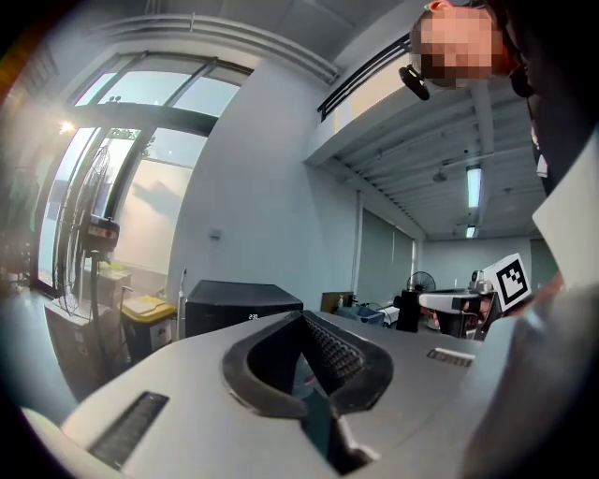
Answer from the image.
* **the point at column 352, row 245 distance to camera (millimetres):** 2215
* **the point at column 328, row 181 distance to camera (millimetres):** 1989
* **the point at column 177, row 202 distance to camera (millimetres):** 1284
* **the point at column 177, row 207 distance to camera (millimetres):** 1284
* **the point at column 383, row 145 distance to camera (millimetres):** 1504
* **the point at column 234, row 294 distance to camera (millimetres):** 770
